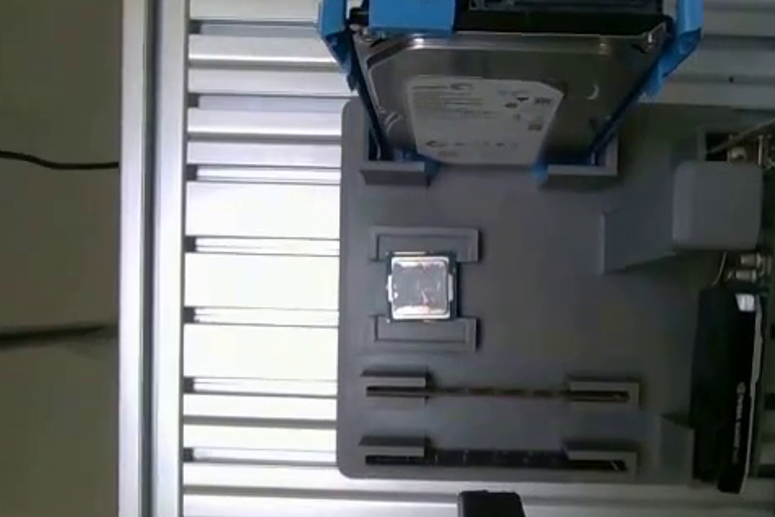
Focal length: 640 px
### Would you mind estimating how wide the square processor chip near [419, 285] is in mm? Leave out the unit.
35

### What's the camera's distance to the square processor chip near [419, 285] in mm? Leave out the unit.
335

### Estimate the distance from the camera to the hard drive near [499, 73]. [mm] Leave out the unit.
221

